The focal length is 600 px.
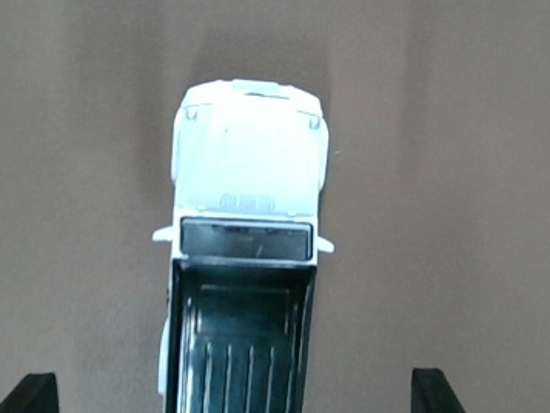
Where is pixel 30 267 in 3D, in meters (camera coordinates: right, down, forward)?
(-0.090, 0.022, 0.223)

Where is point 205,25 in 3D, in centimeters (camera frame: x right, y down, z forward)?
(-2.4, -6.4, 20.5)

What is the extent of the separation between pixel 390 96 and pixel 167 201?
9.1 centimetres

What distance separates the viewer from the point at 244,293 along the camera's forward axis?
18.4 cm

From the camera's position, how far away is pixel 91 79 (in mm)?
207

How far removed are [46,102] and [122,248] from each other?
0.195 feet

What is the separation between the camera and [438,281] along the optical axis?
0.777 ft

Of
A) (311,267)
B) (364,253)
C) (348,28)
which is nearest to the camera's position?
(311,267)

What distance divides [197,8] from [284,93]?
4.5 centimetres

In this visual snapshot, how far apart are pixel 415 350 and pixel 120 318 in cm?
11.6

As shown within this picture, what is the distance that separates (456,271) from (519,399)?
6.5 cm

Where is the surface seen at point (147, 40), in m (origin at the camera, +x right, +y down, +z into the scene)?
(-0.045, -0.058, 0.205)

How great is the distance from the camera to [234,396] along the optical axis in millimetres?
189

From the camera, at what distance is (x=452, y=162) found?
0.737 feet

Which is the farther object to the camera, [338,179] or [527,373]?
[527,373]

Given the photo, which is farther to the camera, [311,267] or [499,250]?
[499,250]

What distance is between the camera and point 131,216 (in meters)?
0.221

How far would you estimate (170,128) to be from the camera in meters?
0.213

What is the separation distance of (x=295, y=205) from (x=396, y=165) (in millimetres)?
52

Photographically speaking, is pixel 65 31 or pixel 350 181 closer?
pixel 65 31

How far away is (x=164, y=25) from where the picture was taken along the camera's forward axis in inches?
8.03

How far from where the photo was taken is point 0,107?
8.14 inches

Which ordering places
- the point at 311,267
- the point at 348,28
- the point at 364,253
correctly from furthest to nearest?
the point at 364,253, the point at 348,28, the point at 311,267
